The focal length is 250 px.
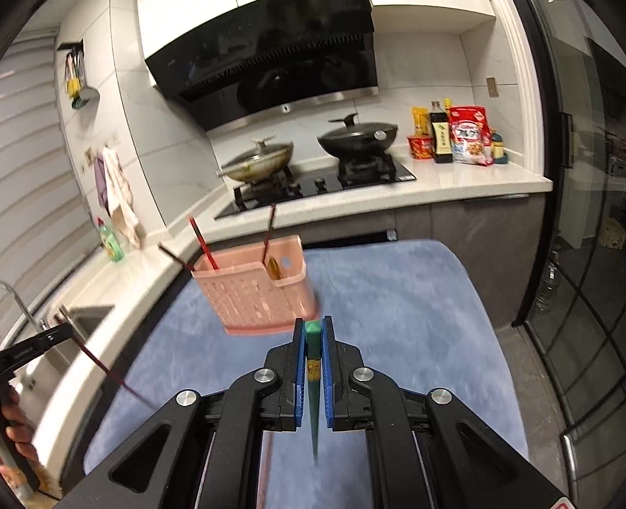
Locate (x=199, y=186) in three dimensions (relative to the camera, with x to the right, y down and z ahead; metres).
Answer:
(-0.552, -0.333, 1.107)

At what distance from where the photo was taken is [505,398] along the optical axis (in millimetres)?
216

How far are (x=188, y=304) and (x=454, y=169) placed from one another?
1.002 meters

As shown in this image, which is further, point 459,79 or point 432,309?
point 459,79

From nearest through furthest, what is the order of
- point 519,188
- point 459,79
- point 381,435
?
point 381,435, point 519,188, point 459,79

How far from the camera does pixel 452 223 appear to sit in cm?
74.3

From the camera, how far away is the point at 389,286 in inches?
18.49

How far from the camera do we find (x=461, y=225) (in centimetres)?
74.1

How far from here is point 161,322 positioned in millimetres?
531

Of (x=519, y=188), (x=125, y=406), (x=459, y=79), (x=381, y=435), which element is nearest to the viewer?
(x=381, y=435)

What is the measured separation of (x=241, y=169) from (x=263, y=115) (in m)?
0.410

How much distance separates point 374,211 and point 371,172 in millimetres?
244

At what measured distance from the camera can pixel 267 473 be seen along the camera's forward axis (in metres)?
0.218

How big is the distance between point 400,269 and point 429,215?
341 millimetres

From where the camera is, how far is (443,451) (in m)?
0.042

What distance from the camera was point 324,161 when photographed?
4.013ft

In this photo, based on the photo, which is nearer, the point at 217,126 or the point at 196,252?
the point at 196,252

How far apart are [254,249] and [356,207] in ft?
1.364

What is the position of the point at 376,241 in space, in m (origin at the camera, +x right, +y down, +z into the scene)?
(0.210, -0.044, 0.814)

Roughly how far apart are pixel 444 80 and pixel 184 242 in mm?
1408

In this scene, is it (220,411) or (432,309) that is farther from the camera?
(432,309)

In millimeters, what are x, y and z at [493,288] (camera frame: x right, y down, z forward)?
(764, 137, 862)

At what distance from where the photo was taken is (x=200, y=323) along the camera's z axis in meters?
0.500
